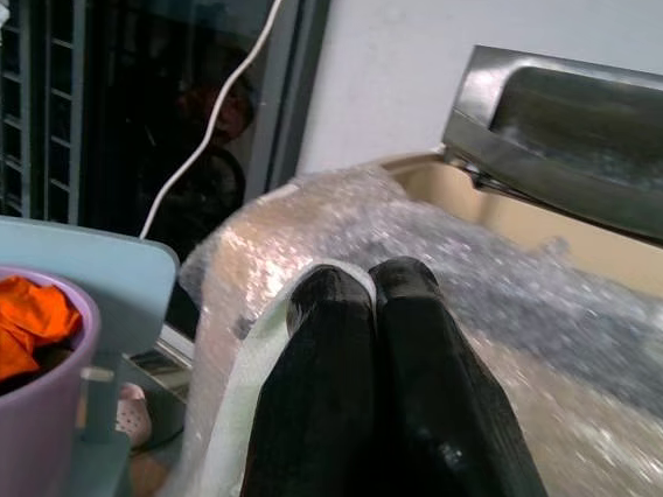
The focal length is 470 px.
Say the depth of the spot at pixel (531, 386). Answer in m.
0.267 m
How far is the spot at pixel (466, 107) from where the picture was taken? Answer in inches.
25.2 in
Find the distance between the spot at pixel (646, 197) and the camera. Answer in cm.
54.3 cm
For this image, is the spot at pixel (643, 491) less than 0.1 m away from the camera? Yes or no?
no
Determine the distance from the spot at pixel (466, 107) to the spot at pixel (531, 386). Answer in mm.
465 mm
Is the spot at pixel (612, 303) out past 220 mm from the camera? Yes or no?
yes
